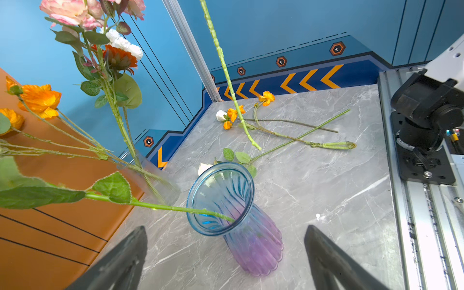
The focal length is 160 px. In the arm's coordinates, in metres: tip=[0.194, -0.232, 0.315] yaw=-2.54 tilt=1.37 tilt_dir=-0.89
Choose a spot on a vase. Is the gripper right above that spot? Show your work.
Vase: at (221, 192)
Where the gripper would land: below the image
Gap right in the image ≈ -0.052 m
Gap up in the image ≈ 0.115 m
Image right, in the arm's axes = (cos(yaw), sin(yaw)) = (cos(-2.54), sin(-2.54)) = (-0.824, -0.566)
Image up, in the arm's axes = (-sin(yaw), cos(yaw)) = (0.566, -0.824)
Move = gap right * image right + gap up * image up = -0.052 * (-0.824, -0.566) + 0.115 * (0.566, -0.824) = (0.108, -0.065) m
Goal = tip + move = (0.194, -0.232) + (0.108, -0.065) = (0.302, -0.297) m
Length of the move = sqrt(0.108^2 + (-0.065)^2) = 0.126 m
Lined up (within 0.02 m)? 0.126 >= 0.02, so no
